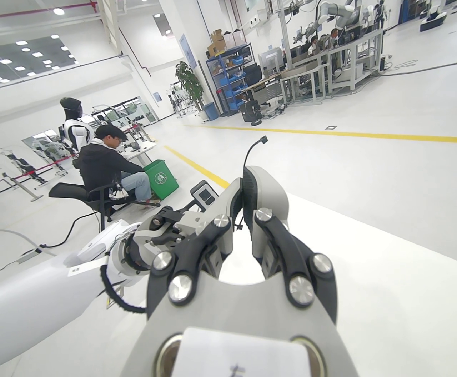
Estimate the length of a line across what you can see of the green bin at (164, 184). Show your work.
Real size ≈ 49.1 cm
Edge pixels: (151, 163), (169, 194)
Size in pixels = √((169 - 151)² + (194 - 163)²) = 36 px
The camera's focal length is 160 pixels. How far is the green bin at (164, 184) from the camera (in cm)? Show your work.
Depth = focal length · real size / size in pixels = 160 · 49.1 / 36 = 218.2 cm
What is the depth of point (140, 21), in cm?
537.7
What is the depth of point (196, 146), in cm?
364.8
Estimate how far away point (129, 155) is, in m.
2.219
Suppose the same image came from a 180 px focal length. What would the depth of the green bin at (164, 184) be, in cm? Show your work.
Depth = focal length · real size / size in pixels = 180 · 49.1 / 36 = 245.5 cm
